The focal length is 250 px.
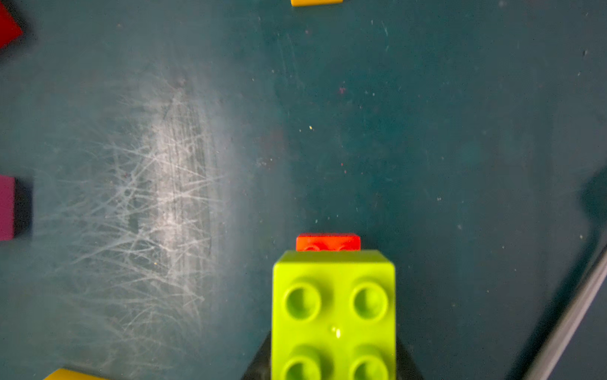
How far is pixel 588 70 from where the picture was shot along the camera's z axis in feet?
0.484

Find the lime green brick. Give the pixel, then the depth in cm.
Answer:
(332, 323), 6.4 cm

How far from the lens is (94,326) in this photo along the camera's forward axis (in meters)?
0.142

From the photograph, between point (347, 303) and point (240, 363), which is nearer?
point (347, 303)

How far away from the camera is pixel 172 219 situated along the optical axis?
0.146 metres

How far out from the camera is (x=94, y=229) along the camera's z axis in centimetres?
14.7

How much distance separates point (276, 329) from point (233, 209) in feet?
0.296

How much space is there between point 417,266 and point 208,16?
18.6 centimetres

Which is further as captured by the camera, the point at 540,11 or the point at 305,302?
the point at 540,11

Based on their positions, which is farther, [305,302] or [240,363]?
[240,363]

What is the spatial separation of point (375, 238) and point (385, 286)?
8.0cm

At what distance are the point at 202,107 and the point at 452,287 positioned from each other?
0.573 ft

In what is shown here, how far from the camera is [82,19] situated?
158mm

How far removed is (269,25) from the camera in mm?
155

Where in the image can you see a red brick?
[327,242]

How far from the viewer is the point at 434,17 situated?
0.153 meters

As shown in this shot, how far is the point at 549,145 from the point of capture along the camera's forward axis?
5.67 inches

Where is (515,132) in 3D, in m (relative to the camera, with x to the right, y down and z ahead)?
(0.132, -0.033, 0.145)

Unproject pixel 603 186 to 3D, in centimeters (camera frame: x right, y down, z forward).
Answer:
(18.7, -0.2, 14.1)
